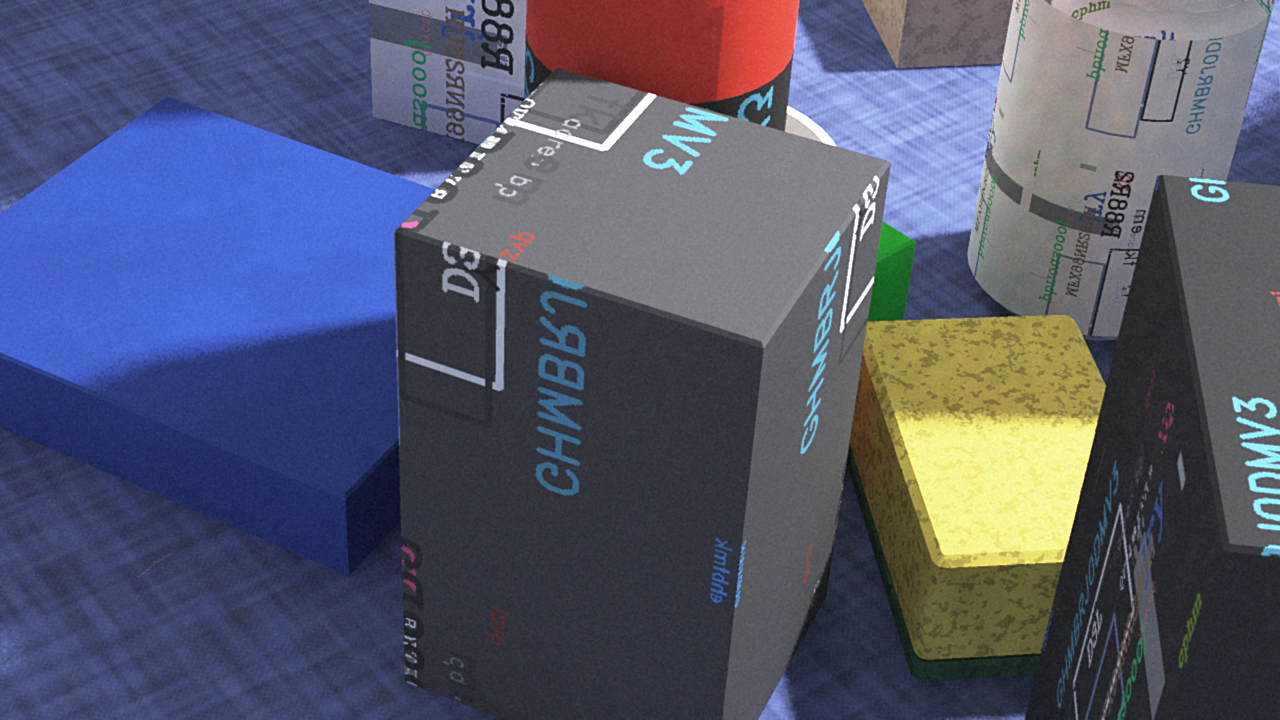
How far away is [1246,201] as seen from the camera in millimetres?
361

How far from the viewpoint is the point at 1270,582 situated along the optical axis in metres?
0.295

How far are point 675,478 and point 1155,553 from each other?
95 mm

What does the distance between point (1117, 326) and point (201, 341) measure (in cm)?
24.4

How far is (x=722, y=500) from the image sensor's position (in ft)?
1.284

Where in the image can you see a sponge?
(972, 481)

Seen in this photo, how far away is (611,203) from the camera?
1.307ft

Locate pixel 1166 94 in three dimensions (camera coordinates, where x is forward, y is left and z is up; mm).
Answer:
(522, -132, 66)

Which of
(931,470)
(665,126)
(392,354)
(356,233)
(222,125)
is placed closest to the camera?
(665,126)

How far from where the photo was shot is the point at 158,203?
1.842ft

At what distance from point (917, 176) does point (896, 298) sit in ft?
0.320

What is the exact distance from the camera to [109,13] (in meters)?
0.691

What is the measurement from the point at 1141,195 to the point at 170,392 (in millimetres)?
251

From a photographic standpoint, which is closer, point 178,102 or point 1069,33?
point 1069,33

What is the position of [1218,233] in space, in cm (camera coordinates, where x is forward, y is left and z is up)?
(35.3, -9.8, 2.1)

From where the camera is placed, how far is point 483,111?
63.1cm

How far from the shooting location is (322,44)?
2.238ft

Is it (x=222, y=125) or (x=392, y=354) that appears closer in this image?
(x=392, y=354)
